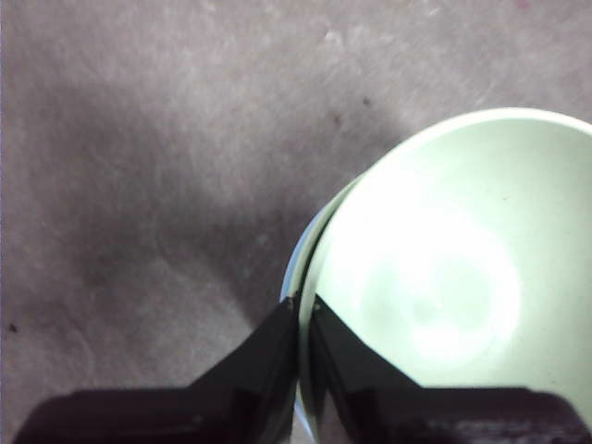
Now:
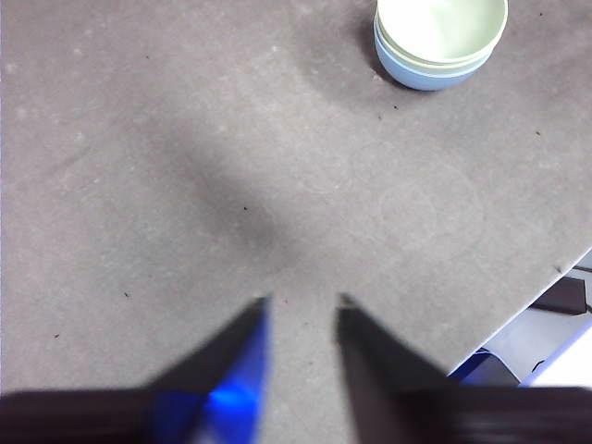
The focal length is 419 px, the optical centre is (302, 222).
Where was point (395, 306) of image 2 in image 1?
out of view
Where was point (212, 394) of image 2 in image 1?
on the gripper
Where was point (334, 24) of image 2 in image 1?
out of view
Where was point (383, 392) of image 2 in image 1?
on the gripper
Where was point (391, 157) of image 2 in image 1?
hidden
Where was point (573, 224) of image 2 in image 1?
out of view
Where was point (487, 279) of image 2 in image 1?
out of view
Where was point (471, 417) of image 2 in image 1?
on the gripper
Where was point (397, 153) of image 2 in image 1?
hidden
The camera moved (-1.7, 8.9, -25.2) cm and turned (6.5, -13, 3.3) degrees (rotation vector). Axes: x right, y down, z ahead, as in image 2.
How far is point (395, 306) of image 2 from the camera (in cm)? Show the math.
Match in image 1: out of view, so can't triangulate
Depth by eye ≈ 42.2 cm
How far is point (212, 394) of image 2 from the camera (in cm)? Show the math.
Match in image 1: it moves with the camera, so can't triangulate
Depth by eye ≈ 7.6 cm
